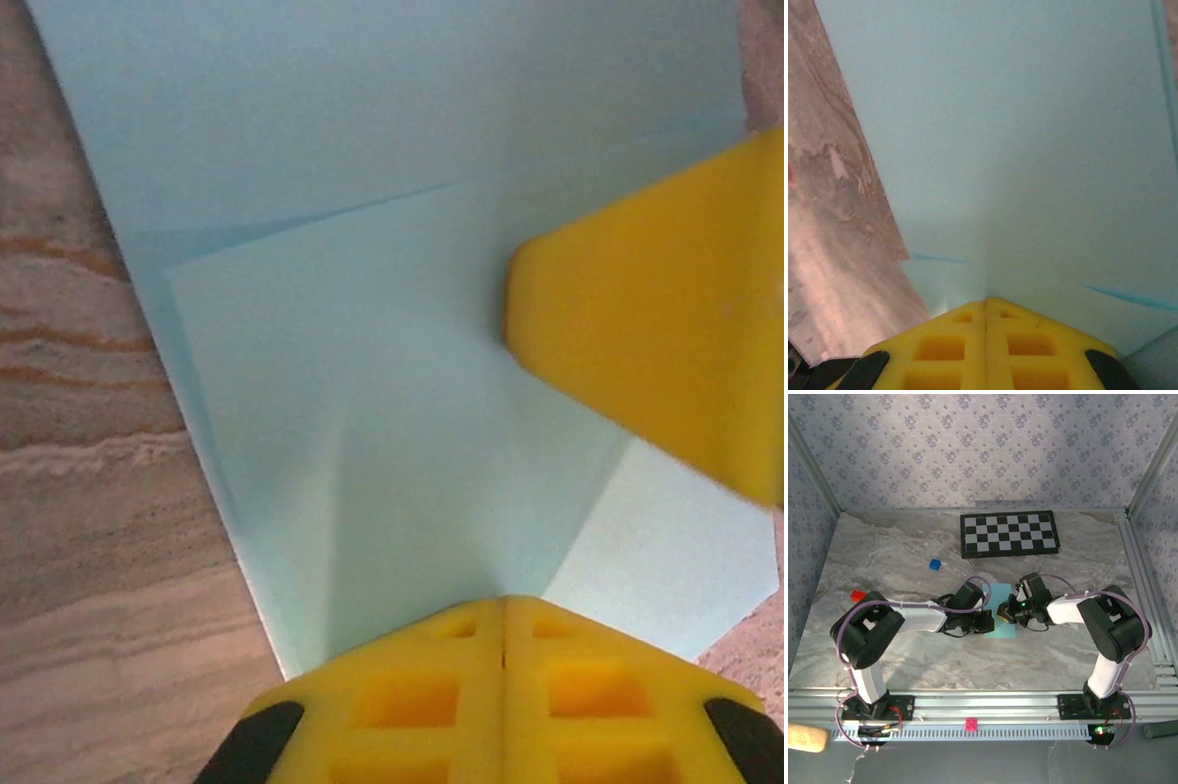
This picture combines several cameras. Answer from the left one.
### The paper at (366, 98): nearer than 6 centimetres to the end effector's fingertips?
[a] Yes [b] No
b

